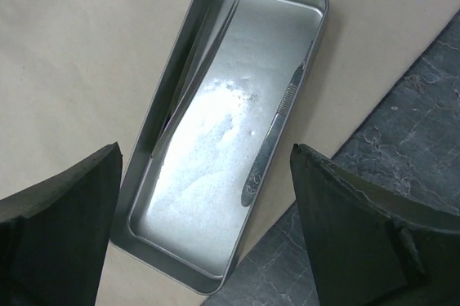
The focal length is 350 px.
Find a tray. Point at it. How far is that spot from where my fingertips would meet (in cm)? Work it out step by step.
Where the fingertips would meet: at (205, 151), depth ≈ 15.0 cm
Tray: at (252, 26), depth ≈ 25.2 cm
Ahead = object depth − fingertip depth = 25.2 − 15.0 = 10.2 cm
Right of the fingertips ≈ 3.3 cm
Down from the fingertips ≈ -7.7 cm
Straight-line distance = √(ahead² + right² + down²) = √(10.2² + 3.3² + (-7.7)²) = 13.2 cm
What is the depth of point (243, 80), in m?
0.250
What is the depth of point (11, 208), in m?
0.080
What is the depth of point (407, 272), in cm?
6.2
